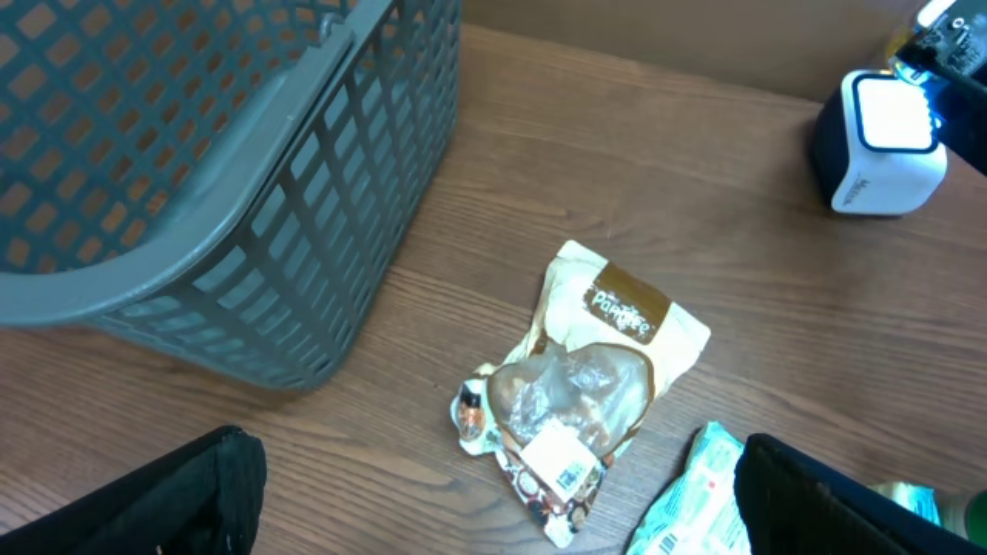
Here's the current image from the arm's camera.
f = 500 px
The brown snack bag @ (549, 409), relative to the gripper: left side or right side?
right
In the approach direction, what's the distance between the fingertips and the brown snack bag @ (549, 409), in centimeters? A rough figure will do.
23
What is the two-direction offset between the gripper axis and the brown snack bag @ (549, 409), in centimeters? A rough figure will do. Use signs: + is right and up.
(4, -19)
